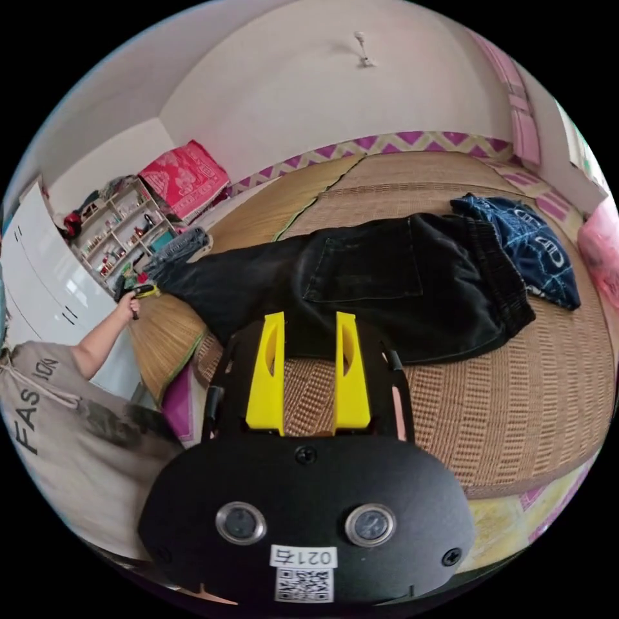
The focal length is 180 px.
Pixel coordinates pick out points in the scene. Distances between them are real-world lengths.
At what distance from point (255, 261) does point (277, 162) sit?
2606 millimetres

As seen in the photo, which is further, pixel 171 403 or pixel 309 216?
pixel 309 216

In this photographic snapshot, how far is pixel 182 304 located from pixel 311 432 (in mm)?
720

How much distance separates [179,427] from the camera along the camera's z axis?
1.088 ft

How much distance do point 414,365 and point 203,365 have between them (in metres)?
0.465

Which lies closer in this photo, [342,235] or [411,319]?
[411,319]

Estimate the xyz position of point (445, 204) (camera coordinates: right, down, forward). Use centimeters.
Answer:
(49.7, -41.9, 49.2)

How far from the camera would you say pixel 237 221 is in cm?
122.9

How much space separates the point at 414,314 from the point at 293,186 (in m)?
1.562

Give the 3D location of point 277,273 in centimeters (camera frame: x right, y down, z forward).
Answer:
(-9.6, -13.2, 52.4)

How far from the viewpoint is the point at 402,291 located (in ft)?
1.106

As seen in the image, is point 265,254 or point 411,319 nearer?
point 411,319

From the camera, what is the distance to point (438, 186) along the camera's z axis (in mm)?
585

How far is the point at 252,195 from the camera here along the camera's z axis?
196.5 centimetres

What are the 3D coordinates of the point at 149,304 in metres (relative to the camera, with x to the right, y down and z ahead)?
(-1.023, -0.090, 0.909)

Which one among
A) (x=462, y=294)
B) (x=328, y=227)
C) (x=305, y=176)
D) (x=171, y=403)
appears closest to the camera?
(x=462, y=294)

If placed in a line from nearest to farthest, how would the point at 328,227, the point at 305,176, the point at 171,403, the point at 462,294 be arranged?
the point at 462,294, the point at 171,403, the point at 328,227, the point at 305,176

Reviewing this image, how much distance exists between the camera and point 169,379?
1.370 ft

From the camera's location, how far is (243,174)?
2454 millimetres

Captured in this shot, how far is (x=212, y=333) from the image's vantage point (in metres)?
0.471

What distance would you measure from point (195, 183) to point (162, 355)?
10.721ft

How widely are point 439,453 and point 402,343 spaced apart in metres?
0.189

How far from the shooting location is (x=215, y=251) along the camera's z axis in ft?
3.119
